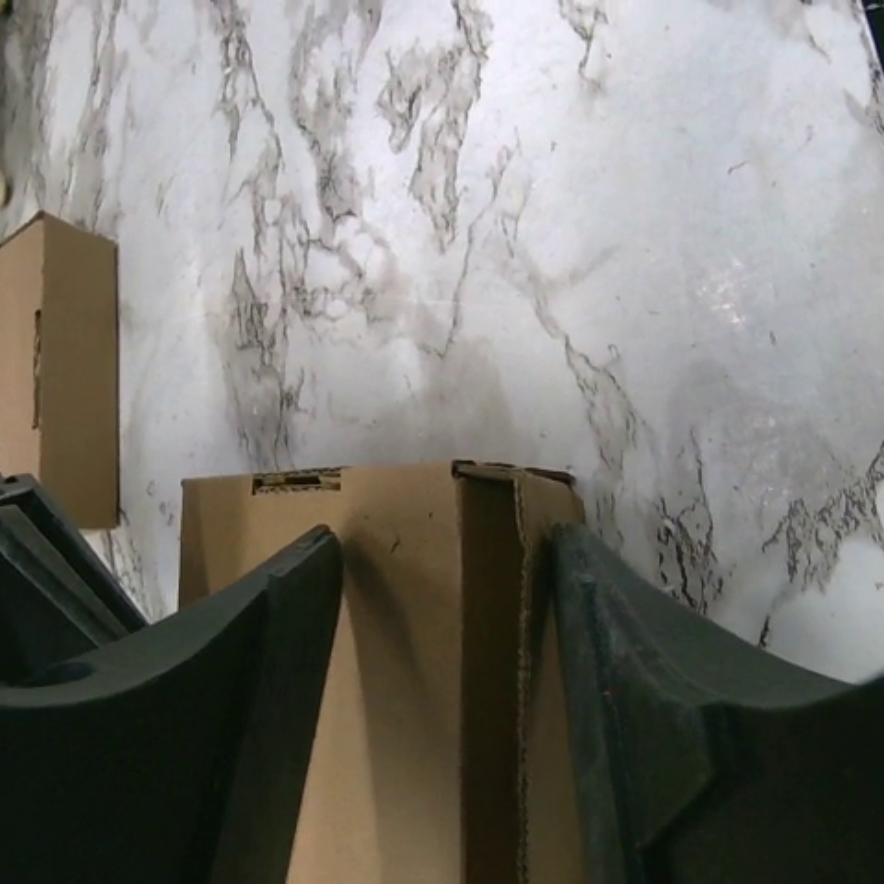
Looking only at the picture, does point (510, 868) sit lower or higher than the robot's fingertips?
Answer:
lower
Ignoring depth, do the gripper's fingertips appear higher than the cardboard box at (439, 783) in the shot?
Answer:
yes
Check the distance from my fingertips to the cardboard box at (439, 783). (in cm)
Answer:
4.6 centimeters
